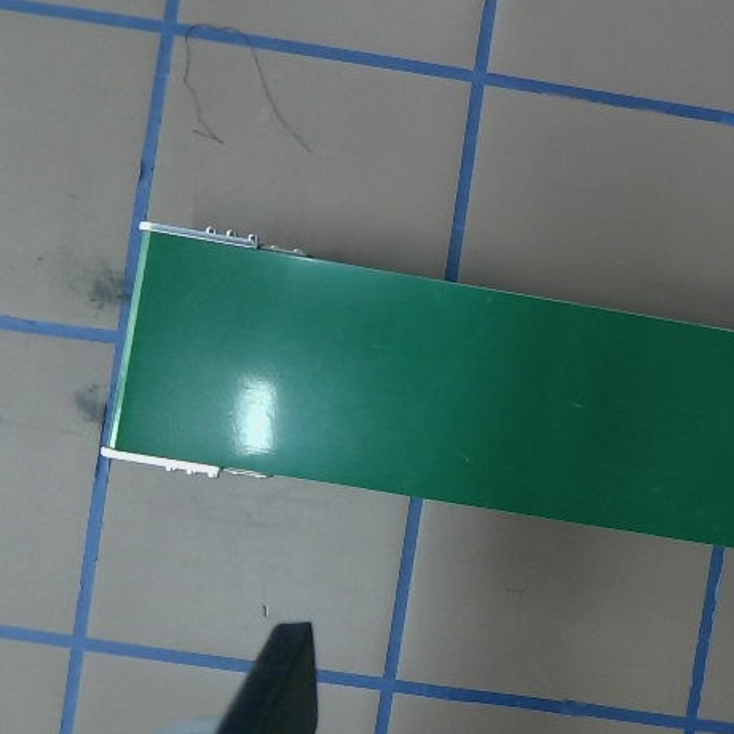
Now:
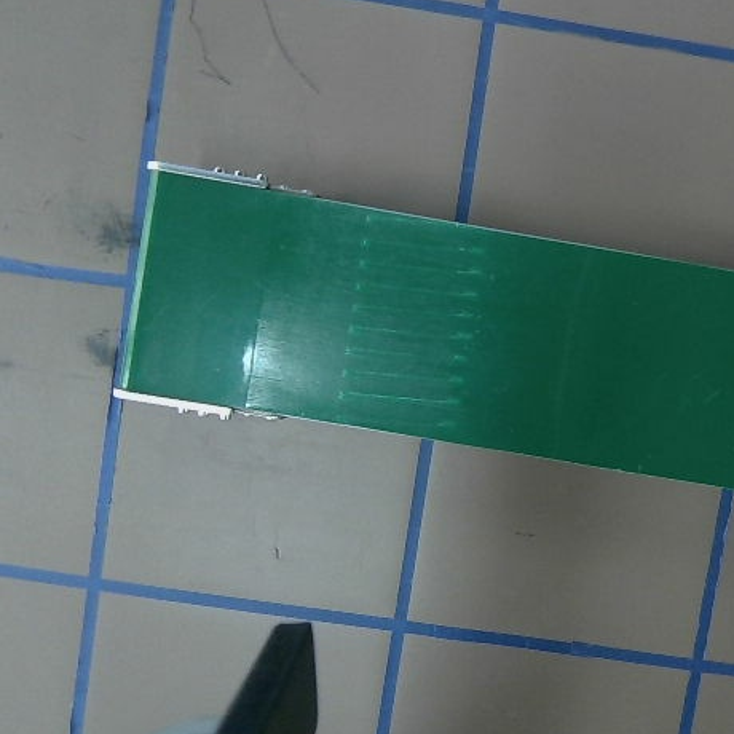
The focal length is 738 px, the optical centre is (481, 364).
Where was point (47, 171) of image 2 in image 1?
[40, 229]
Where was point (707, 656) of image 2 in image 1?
[701, 714]
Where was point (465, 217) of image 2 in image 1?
[455, 276]
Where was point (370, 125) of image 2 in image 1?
[362, 183]
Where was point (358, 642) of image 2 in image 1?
[346, 701]
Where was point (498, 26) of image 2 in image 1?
[487, 88]
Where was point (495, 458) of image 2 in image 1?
[485, 514]
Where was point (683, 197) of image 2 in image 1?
[670, 253]
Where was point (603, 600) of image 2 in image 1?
[595, 658]
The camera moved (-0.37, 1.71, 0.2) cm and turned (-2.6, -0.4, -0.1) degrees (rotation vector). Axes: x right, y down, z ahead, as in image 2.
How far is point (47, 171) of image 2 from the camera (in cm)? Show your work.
Same point in image 1: (40, 229)
Lens distortion: small
Without the rotation = (40, 229) rotated by (2.6, 0.4, 0.1) degrees = (43, 194)
Disparity in y = 194 - 171 = 23 px
Pixels from centre = 194 - 364 = -170 px
Depth = (focal length * move down - pixels from centre * move ahead) / disparity = (738 * 1.71 - (-170) * 0.2) / 23 = (1261.98 - (-34)) / 23 = 1295.98 / 23 = 56.3 cm
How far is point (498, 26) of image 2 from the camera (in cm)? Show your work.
Same point in image 1: (487, 88)
Lens distortion: small
Without the rotation = (487, 88) rotated by (2.6, 0.4, 0.1) degrees = (493, 49)
Disparity in y = 49 - 26 = 23 px
Pixels from centre = 49 - 364 = -315 px
Depth = (focal length * move down - pixels from centre * move ahead) / disparity = (738 * 1.71 - (-315) * 0.2) / 23 = (1261.98 - (-63)) / 23 = 1324.98 / 23 = 57.6 cm
